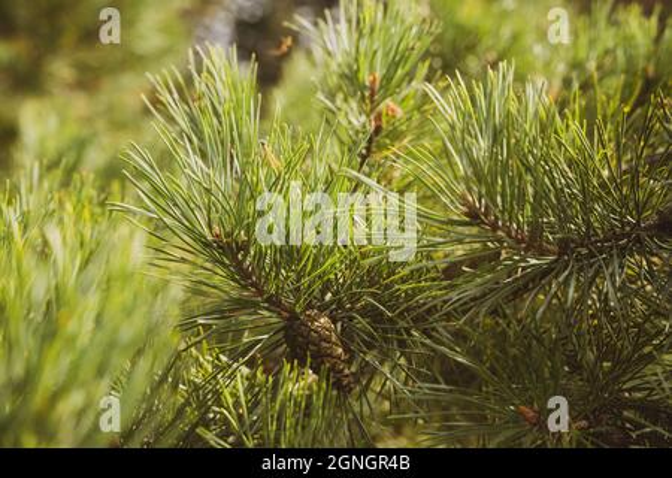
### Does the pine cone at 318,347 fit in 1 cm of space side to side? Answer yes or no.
no

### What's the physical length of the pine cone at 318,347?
~4.7 cm

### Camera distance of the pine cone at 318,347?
~49.9 cm

